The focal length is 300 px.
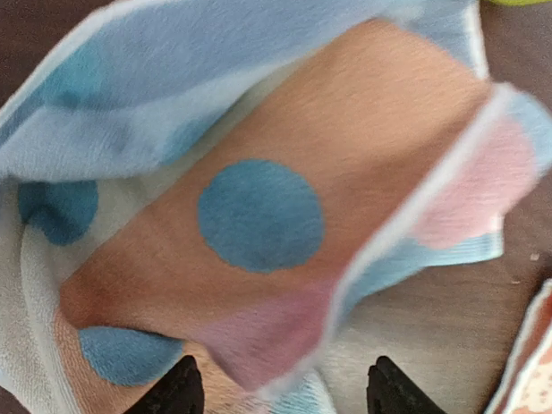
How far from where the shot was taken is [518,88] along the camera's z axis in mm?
136

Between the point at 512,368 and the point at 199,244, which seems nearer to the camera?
the point at 199,244

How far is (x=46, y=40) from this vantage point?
0.374 ft

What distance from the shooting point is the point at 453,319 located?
13.7 centimetres

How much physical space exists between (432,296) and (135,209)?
0.146 m

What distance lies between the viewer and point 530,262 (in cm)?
14.1

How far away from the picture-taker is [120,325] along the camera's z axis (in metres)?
0.103

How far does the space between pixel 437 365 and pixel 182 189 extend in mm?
163

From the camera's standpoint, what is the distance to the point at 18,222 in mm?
103

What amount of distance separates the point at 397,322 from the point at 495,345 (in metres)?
0.084

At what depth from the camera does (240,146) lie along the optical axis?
11.3 centimetres

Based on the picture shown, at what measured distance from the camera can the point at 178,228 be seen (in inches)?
4.50

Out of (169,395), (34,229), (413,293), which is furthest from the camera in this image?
(413,293)

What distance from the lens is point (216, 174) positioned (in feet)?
0.372

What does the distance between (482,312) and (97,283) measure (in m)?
0.199

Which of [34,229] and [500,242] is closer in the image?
[34,229]

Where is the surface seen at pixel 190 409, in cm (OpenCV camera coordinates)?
(-2.8, 6.4, 7.8)

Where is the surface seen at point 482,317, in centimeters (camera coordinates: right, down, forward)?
(12.1, 6.4, 13.9)

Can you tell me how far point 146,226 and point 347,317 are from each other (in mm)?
98

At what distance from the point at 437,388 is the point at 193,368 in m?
0.144

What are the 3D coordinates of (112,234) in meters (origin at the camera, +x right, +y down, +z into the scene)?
(-0.068, 0.011, 0.112)

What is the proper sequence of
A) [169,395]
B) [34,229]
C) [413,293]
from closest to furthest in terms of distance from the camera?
[169,395], [34,229], [413,293]
